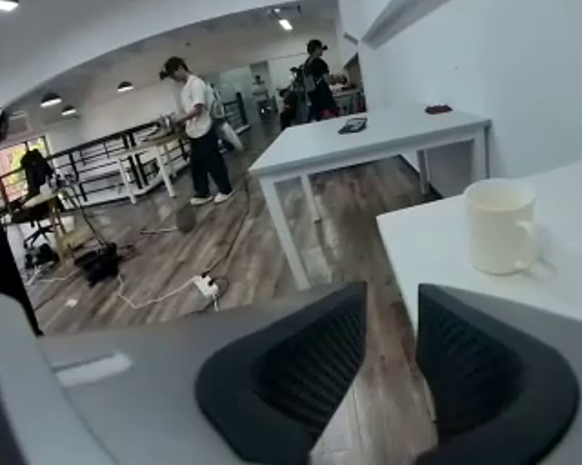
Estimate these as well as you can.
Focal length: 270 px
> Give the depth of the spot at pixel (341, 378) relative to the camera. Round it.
4 inches
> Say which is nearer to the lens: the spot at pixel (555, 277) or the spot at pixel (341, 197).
the spot at pixel (555, 277)
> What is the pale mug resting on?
A white table
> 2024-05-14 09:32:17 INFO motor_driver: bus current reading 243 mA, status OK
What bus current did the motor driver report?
The motor driver reported a bus current of 243 mA.
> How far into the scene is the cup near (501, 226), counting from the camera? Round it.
9 inches
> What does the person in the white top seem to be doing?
Standing and working at a table
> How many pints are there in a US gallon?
8 pints
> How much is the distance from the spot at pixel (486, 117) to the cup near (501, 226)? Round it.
37 inches
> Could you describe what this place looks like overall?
It's a bright, open room with white walls, wood-look flooring and several tables. A few people are standing further back, and cables and a power strip lie on the floor. Black gripper fingers show in the foreground, near a table with a mug on it.
